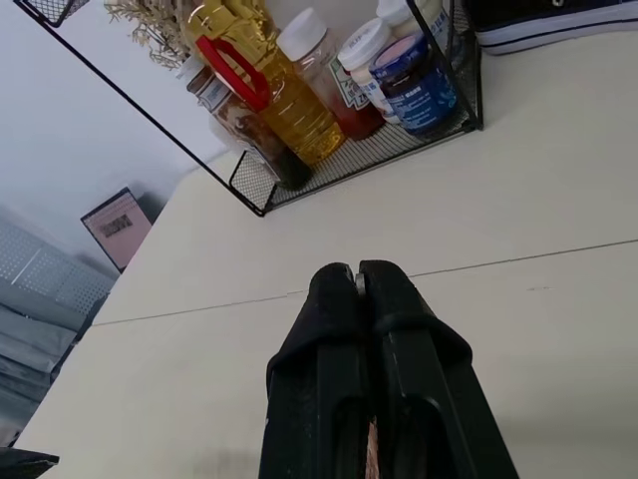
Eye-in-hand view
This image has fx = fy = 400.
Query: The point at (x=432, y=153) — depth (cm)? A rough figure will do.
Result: 38 cm
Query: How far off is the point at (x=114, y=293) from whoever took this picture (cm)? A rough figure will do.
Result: 75 cm
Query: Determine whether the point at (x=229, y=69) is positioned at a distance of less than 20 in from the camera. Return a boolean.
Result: true
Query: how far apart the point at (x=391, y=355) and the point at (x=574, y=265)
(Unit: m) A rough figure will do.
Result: 0.21 m
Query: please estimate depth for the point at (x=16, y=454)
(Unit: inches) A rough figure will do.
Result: 8 in
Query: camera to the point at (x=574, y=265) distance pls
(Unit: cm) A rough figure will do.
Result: 23 cm
